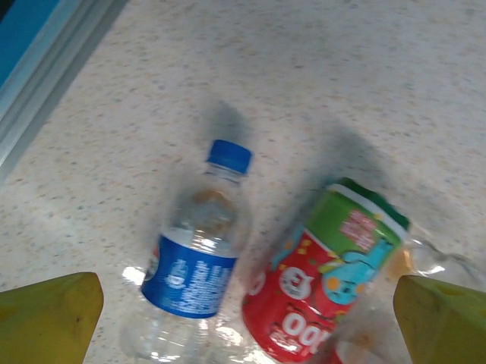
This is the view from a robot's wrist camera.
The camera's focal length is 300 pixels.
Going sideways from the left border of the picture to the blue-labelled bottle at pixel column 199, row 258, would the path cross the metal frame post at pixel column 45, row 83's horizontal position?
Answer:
Yes.
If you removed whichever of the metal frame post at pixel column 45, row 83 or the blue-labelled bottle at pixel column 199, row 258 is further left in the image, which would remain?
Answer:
The blue-labelled bottle.
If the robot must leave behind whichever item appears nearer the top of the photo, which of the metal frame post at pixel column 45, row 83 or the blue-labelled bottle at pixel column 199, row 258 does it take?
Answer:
The blue-labelled bottle.
